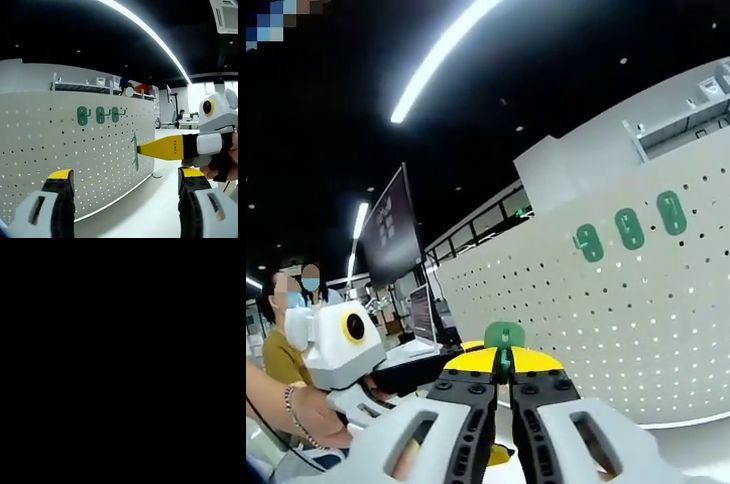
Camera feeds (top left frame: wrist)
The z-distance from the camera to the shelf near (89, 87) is 2.5 meters.
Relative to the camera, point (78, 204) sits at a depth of 0.2 meters.
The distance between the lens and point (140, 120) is 0.4 meters.
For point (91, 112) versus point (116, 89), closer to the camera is point (91, 112).
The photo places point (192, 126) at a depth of 3.3 meters.
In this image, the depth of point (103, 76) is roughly 3.3 meters.
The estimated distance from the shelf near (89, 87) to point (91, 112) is 2.4 meters.
